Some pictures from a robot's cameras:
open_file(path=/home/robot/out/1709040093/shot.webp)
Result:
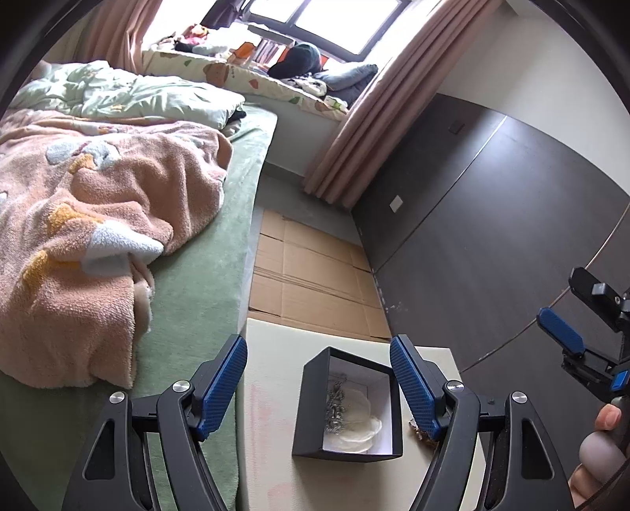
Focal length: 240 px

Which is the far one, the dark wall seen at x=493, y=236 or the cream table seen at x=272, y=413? My answer is the dark wall.
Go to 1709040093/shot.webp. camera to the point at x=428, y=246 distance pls Somewhere near 107 cm.
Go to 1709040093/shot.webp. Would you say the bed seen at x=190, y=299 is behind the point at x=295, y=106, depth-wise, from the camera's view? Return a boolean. false
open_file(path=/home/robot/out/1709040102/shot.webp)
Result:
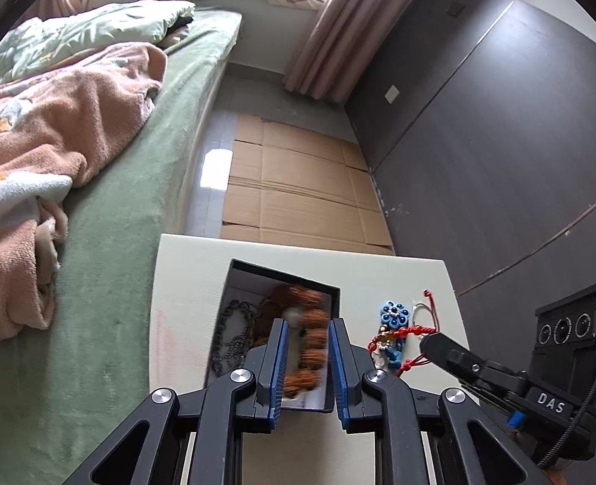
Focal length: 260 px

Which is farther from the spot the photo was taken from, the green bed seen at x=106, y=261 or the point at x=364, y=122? It's the point at x=364, y=122.
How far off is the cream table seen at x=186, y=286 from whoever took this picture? Estimated at 24 cm.
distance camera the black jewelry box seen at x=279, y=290 That's 24 cm.
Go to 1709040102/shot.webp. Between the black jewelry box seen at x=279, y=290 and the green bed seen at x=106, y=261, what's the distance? approx 19 cm
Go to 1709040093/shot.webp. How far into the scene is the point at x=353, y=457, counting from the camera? It's about 18 cm away.
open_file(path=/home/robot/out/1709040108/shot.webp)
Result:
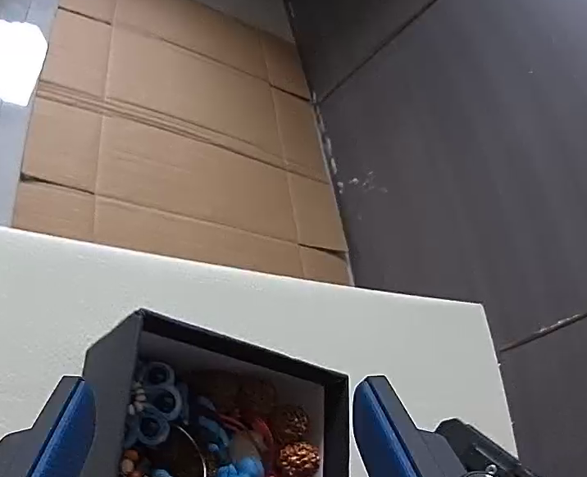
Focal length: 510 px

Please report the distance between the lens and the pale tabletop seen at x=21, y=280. It's roughly 20 cm from the lens.
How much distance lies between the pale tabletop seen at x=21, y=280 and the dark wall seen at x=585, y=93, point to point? Estimated: 86 cm.
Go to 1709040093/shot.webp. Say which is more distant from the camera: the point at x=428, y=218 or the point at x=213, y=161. The point at x=428, y=218 lies farther out.
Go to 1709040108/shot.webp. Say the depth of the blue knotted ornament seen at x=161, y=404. Looks like 18 cm.
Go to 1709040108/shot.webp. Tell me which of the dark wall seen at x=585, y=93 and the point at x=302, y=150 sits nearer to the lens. Looks like the dark wall seen at x=585, y=93.
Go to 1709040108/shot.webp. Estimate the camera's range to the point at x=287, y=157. I'd say 113 cm.
